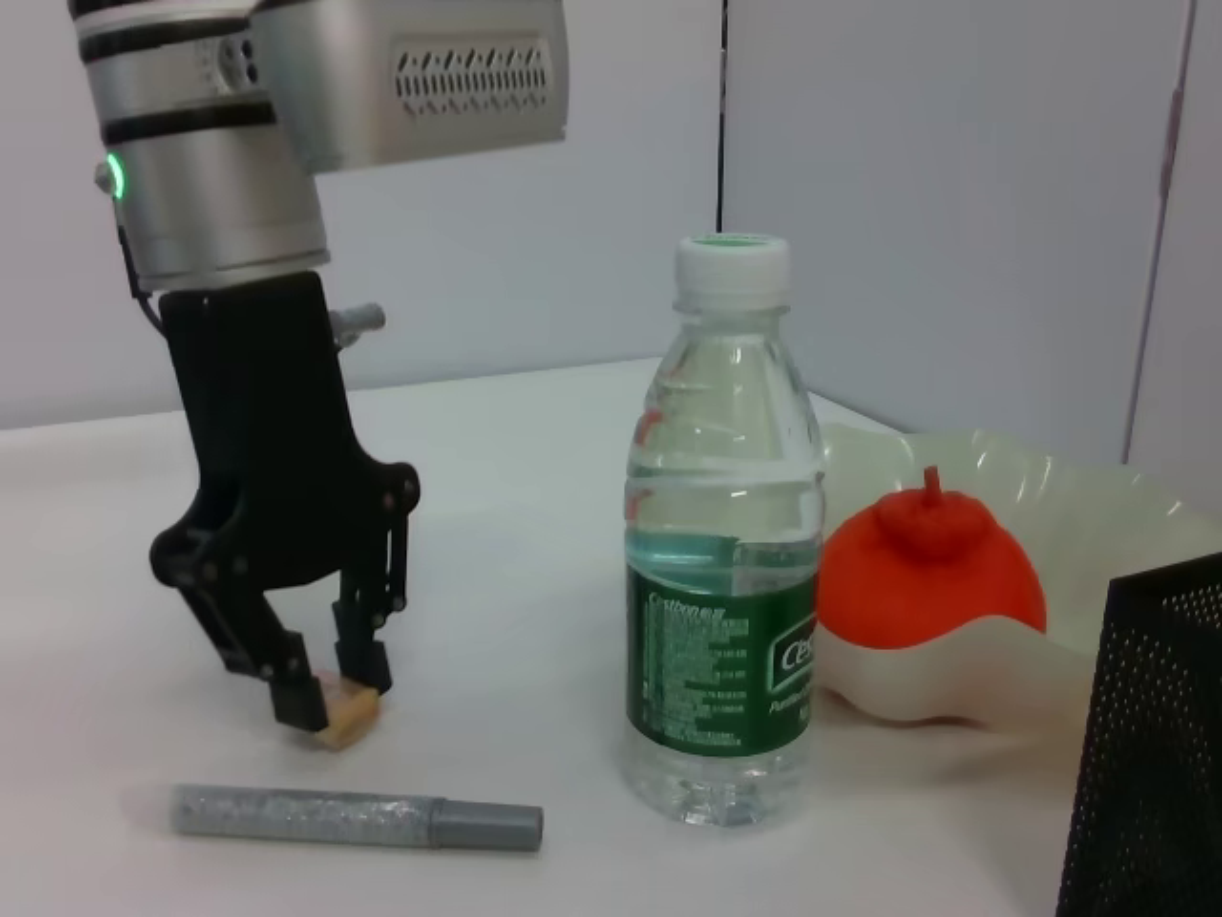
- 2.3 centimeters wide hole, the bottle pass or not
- nope
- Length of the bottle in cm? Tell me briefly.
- The overall length of the bottle works out to 17.6 centimeters.
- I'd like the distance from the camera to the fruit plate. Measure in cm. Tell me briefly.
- The range from the camera to the fruit plate is 49.8 centimeters.
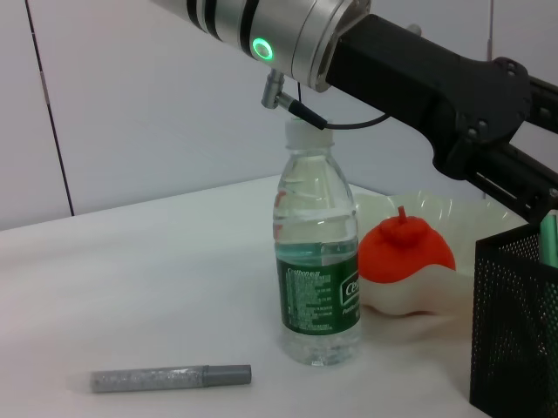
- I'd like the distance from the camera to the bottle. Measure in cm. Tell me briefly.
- The range from the camera to the bottle is 35.0 centimeters.
